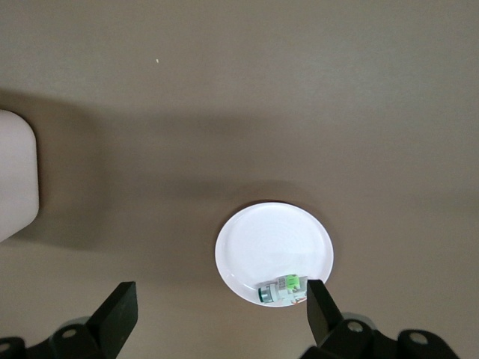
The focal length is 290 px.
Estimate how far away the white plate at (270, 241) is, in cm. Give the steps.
Physical span: about 18.2 cm
Edge pixels: (227, 284), (318, 221)
Span in the image = sqrt((318 - 227)^2 + (284 - 221)^2) = 111 px
Depth = focal length * physical span / span in the image = 290 * 18.2 / 111 = 47.5 cm
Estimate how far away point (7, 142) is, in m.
0.398
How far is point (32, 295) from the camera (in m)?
0.555
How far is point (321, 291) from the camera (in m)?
0.132
